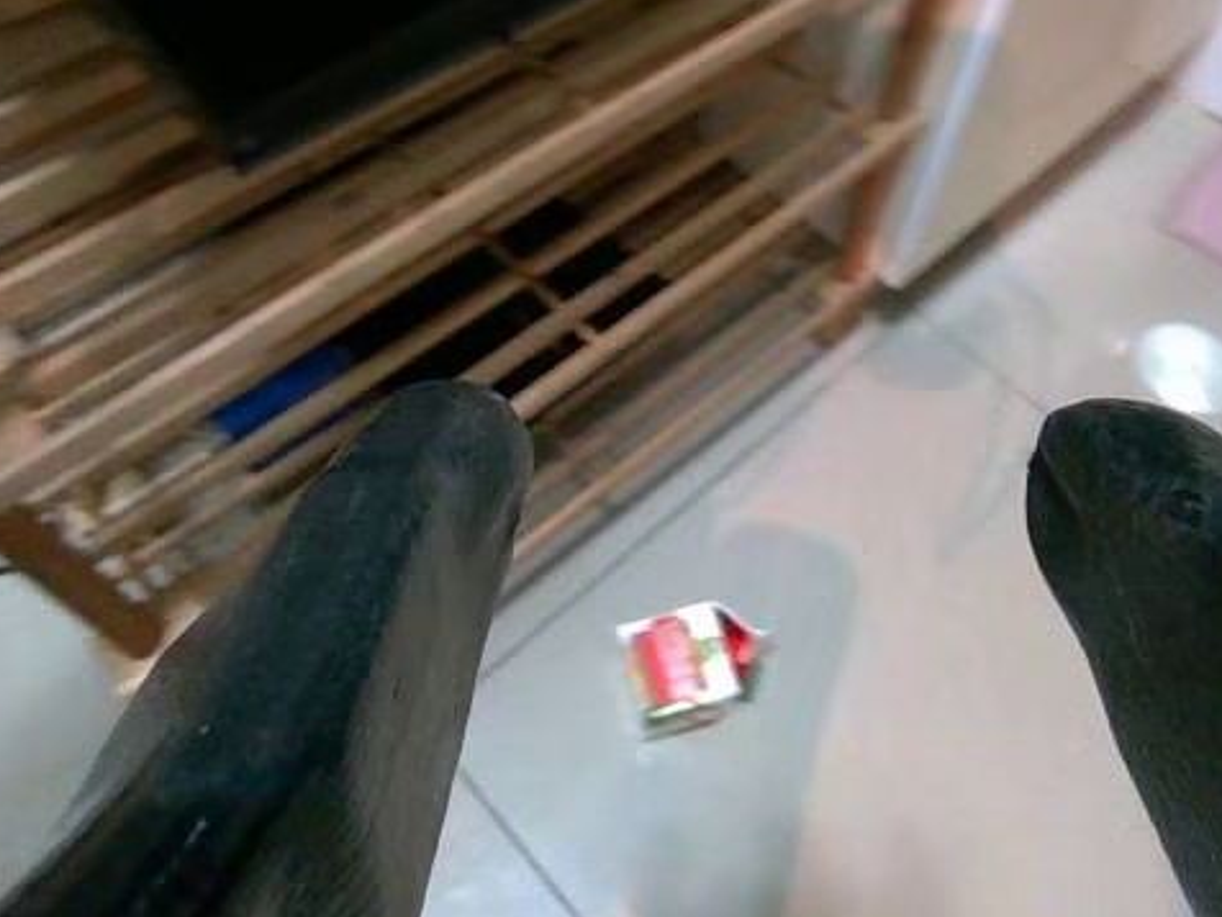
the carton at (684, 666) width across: 9.6 cm
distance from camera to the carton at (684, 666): 72.5 cm
